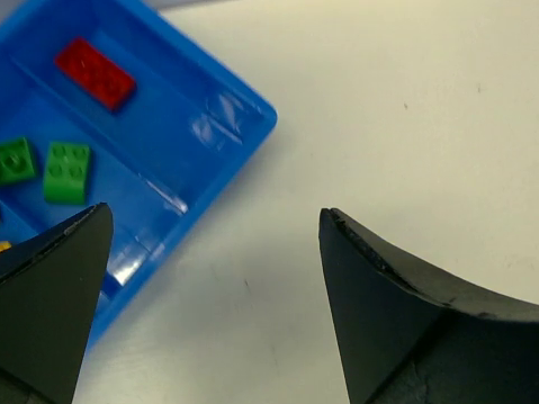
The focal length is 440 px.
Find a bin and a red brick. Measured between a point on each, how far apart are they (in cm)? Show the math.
Bin: at (212, 131), depth: about 39.1 cm
Red brick: at (95, 73), depth: about 37.3 cm
Difference in the image plane: about 10.9 cm
Depth difference = 39.1 - 37.3 = 1.8 cm
Total distance = sqrt(difference in the image plane^2 + depth difference^2) = sqrt(10.9^2 + 1.8^2) = 11.0 cm
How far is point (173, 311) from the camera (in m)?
0.357
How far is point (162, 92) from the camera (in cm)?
39.5
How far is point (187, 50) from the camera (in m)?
0.323
